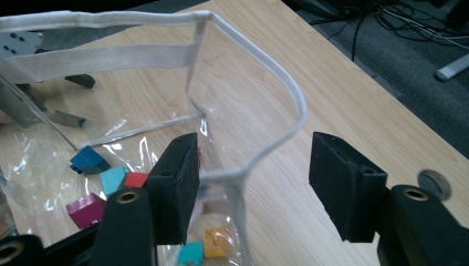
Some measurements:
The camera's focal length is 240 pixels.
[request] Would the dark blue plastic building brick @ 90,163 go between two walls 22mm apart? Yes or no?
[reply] no
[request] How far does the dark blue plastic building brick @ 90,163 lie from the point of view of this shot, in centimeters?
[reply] Its depth is about 31.1cm.
